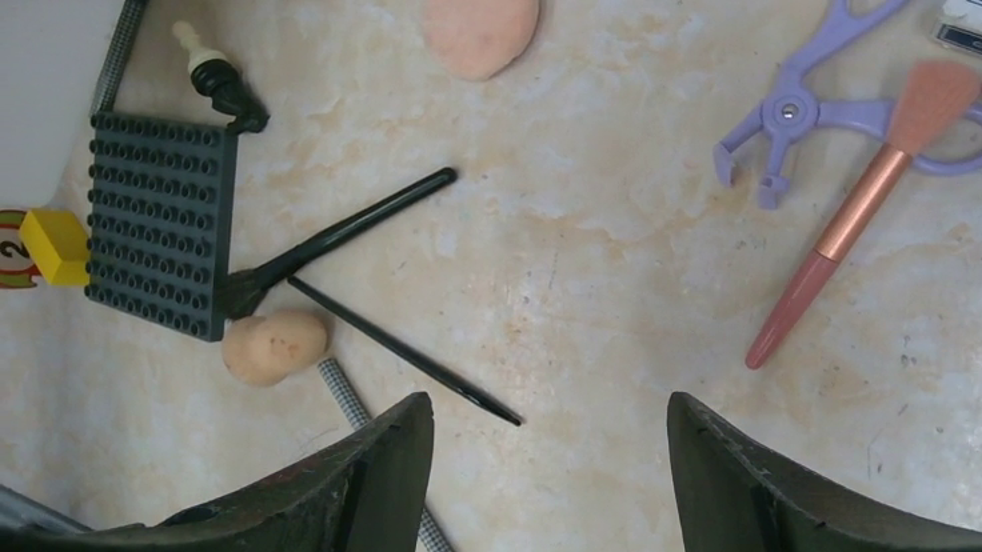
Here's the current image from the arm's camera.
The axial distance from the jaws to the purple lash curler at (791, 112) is 3.9 inches.
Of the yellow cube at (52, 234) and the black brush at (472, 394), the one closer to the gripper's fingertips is the black brush.
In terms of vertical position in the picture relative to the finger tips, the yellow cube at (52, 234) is further up.
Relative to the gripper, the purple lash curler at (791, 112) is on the right.
